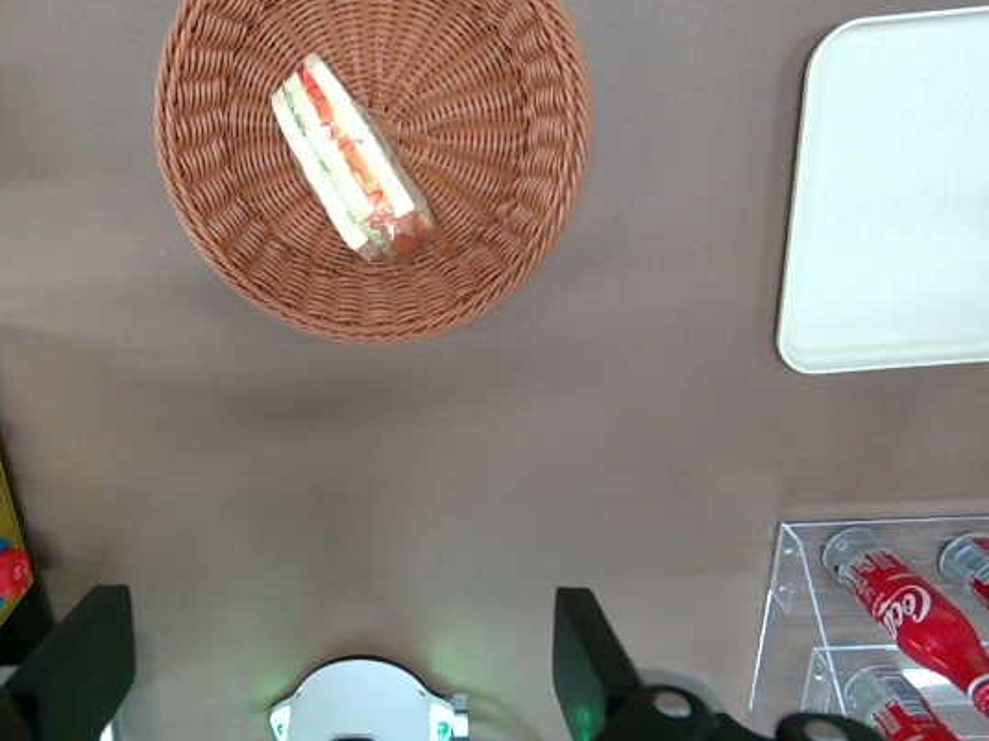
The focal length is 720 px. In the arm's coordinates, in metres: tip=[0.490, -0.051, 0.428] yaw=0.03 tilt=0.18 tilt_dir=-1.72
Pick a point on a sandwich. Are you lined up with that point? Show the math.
Sandwich: at (352, 163)
Going straight down, the gripper lands at: (400, 255)
Offset right in the picture ≈ -0.027 m
Offset up in the picture ≈ 0.075 m
Picture right, in the arm's axes = (cos(yaw), sin(yaw)) = (cos(0.03), sin(0.03)) = (1.000, 0.030)
Picture up, in the arm's axes = (-sin(yaw), cos(yaw)) = (-0.030, 1.000)
Move = offset right · picture right + offset up · picture up = -0.027 · (1.000, 0.030) + 0.075 · (-0.030, 1.000) = (-0.029, 0.074) m
New position = tip + move = (0.490, -0.051) + (-0.029, 0.074) = (0.461, 0.023) m
Length of the move = √((-0.029)² + 0.074²) = 0.079 m
Lined up (within 0.02 m)? 0.079 ≥ 0.02, so no
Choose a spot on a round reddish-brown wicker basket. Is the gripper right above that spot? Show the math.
Round reddish-brown wicker basket: at (492, 98)
Going straight down, the gripper lands at: (400, 255)
Offset right in the picture ≈ 0.067 m
Offset up in the picture ≈ 0.113 m
Picture right, in the arm's axes = (cos(yaw), sin(yaw)) = (cos(0.03), sin(0.03)) = (1.000, 0.030)
Picture up, in the arm's axes = (-sin(yaw), cos(yaw)) = (-0.030, 1.000)
Move = offset right · picture right + offset up · picture up = 0.067 · (1.000, 0.030) + 0.113 · (-0.030, 1.000) = (0.064, 0.115) m
New position = tip + move = (0.490, -0.051) + (0.064, 0.115) = (0.554, 0.064) m
Length of the move = √(0.064² + 0.115²) = 0.132 m
Lined up (within 0.02 m)? 0.132 ≥ 0.02, so no
